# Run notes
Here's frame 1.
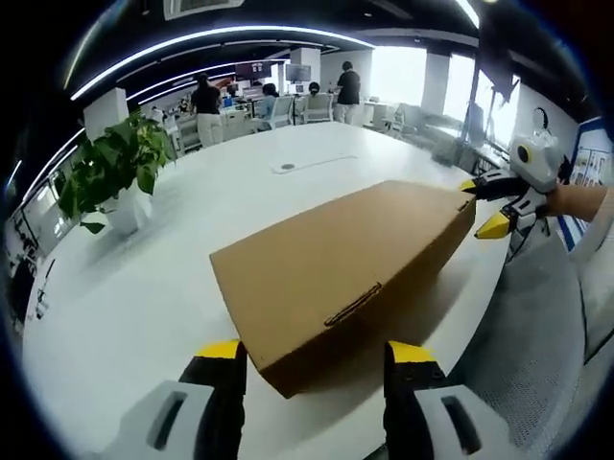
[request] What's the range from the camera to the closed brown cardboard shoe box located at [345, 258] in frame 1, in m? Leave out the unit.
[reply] 0.134
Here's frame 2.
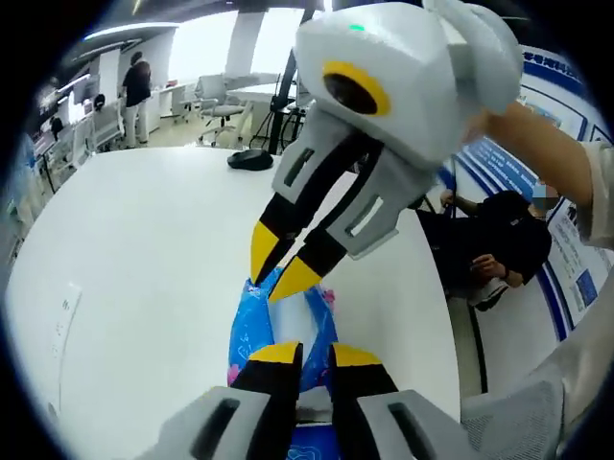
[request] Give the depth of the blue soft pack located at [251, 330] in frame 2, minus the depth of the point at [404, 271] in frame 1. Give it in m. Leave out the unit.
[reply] 0.022
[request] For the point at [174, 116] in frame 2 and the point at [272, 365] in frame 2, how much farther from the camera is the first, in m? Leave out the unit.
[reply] 2.384
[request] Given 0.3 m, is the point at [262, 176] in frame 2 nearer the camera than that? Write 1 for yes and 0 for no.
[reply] 0
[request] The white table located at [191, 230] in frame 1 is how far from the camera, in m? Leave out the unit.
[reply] 0.365
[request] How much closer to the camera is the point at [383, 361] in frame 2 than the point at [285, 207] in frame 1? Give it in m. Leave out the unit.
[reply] 0.213
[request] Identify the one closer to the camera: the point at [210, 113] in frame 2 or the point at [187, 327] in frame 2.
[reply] point at [187, 327] in frame 2
